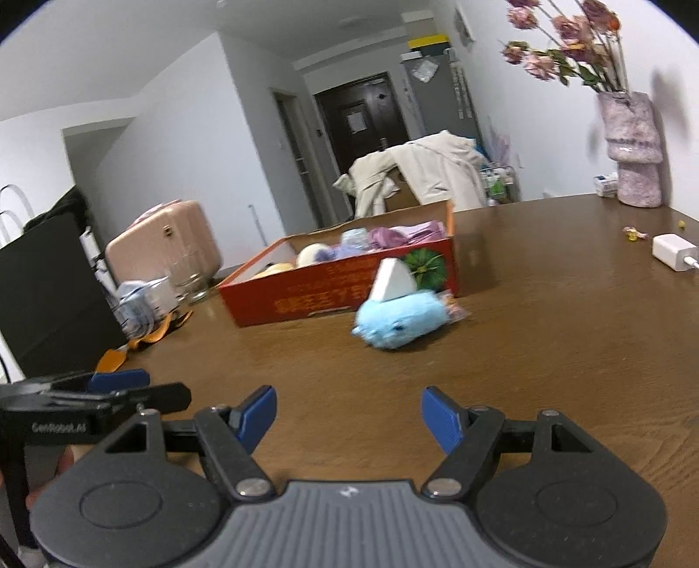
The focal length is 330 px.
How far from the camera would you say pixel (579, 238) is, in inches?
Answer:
Maybe 15.2 in.
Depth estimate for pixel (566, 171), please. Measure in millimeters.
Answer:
Pixel (566, 171) sits about 947 mm away.
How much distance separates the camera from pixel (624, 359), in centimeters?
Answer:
That's 18.3 cm.
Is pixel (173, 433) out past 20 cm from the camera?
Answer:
no
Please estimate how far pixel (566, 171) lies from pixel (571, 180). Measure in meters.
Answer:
Around 0.049 m.
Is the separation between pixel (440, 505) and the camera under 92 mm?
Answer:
yes
